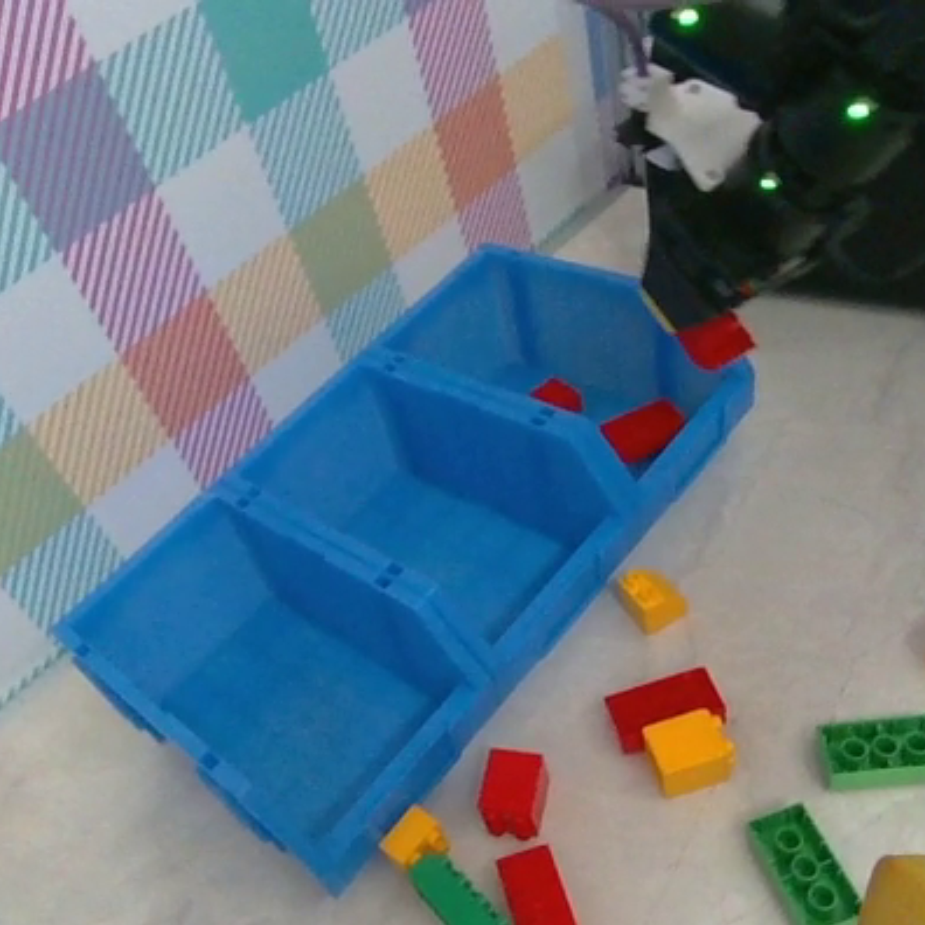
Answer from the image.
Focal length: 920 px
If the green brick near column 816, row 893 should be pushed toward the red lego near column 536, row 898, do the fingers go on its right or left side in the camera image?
Right
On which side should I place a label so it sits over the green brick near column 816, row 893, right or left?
Right
